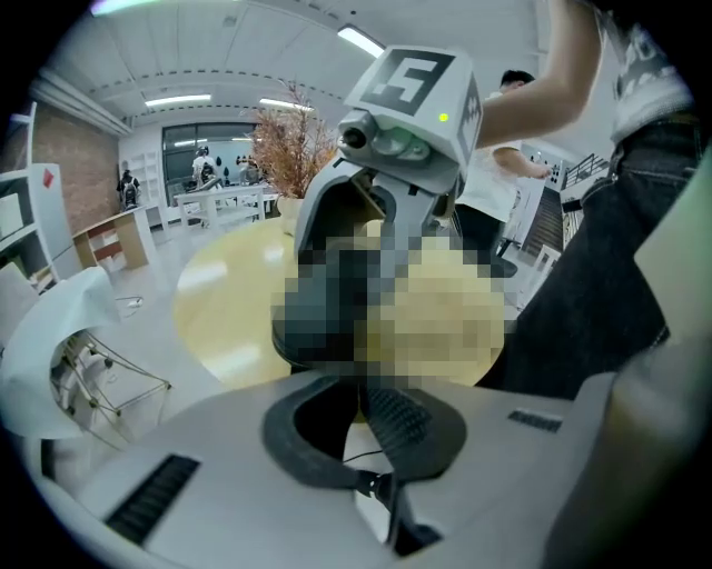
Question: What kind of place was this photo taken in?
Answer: A bright indoor office or workshop space

Question: Is distance camera to the round yellow table at <228, 307> smaller than 8cm? True or false?
Answer: false

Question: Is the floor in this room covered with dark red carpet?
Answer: No, the floor is pale and smooth.

Question: Tell me the distance between the spot at pixel <219, 292> and the round yellow table at <228, 307>.
Answer: 3.3cm

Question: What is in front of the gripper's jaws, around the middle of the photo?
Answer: A dark object, partly pixelated

